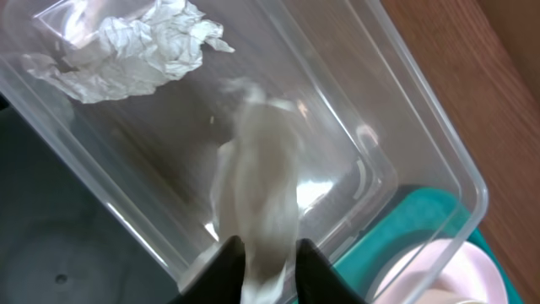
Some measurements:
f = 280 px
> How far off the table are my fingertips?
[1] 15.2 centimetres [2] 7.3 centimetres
1
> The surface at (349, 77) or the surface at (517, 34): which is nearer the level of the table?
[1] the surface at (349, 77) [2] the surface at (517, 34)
1
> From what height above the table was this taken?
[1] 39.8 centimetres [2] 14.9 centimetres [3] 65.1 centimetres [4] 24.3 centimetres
4
